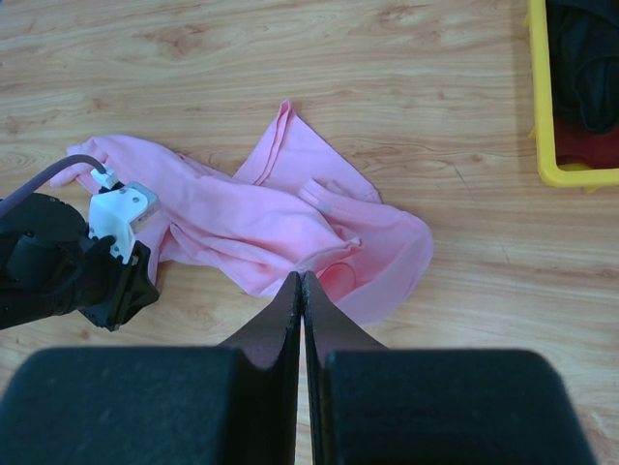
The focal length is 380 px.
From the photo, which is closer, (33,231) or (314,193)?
(33,231)

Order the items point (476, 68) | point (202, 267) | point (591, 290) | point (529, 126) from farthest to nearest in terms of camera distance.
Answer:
point (202, 267), point (476, 68), point (529, 126), point (591, 290)

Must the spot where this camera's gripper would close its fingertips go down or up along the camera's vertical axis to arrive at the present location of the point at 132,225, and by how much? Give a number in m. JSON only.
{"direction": "up", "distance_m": 0.026}

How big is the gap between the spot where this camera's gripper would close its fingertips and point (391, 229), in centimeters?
26.0

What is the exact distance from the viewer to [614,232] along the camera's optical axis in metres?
0.35

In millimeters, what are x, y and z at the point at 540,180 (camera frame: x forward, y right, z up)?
(373, 236, 50)

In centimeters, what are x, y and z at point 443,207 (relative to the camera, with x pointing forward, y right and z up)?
(39.8, 14.7, 2.4)

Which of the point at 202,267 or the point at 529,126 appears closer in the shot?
the point at 529,126

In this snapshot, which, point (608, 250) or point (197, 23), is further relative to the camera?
point (197, 23)

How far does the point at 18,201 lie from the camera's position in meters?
0.28

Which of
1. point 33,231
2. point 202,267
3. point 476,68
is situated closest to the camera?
point 33,231

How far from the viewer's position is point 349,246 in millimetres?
380

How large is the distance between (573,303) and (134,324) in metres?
0.51

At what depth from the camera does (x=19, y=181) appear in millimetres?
612

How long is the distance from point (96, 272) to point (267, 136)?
25.0cm

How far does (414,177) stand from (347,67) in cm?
16.5

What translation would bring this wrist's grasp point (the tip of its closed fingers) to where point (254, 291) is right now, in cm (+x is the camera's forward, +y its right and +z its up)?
(27.8, -5.6, -4.8)

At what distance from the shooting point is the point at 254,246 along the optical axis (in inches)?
16.74

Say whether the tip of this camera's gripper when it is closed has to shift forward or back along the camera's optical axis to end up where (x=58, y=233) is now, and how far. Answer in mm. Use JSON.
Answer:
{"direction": "forward", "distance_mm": 133}

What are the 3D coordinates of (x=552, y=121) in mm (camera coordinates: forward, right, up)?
(320, 214, 94)

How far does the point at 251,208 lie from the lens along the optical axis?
0.43 m

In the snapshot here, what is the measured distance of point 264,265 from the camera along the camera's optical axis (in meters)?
0.42

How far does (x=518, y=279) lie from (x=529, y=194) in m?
0.09

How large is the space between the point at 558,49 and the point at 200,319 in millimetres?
472

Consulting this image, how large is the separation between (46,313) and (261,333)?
325 millimetres

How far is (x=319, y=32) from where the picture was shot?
1.573 ft

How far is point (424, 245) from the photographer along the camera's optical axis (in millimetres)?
373
